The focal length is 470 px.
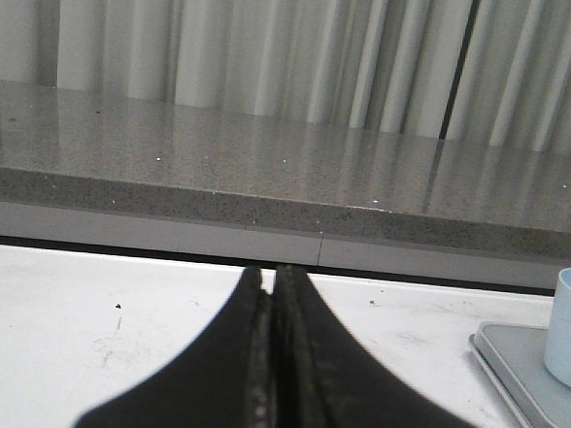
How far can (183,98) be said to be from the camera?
1.165 m

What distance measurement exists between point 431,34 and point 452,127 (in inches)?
9.34

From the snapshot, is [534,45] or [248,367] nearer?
[248,367]

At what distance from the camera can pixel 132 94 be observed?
113.5 cm

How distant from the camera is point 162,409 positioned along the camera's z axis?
0.062 m

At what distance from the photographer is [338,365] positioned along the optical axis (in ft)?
0.254

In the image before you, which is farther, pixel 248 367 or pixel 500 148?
pixel 500 148

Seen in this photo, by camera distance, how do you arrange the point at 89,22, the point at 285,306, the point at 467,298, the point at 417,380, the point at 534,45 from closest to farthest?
1. the point at 285,306
2. the point at 417,380
3. the point at 467,298
4. the point at 89,22
5. the point at 534,45

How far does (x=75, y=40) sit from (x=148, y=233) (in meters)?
0.715

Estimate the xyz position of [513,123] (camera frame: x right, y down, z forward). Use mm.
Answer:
(587, -234, 1236)

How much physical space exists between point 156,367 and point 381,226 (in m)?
0.314

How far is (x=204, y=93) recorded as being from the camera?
1.148 m

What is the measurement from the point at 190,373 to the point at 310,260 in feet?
1.799

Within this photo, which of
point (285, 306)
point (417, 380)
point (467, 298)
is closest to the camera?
point (285, 306)

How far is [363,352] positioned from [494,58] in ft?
4.186

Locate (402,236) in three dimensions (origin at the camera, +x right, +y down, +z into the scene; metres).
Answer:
(0.146, 0.028, 0.601)

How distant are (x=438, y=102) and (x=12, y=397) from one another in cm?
110.4

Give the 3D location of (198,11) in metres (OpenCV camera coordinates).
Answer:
(-0.199, -0.465, 1.076)

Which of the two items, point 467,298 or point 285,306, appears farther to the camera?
point 467,298

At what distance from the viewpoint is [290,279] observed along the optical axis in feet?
0.380

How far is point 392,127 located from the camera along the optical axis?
1.211 metres

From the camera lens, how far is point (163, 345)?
436mm

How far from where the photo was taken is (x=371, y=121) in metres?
1.227
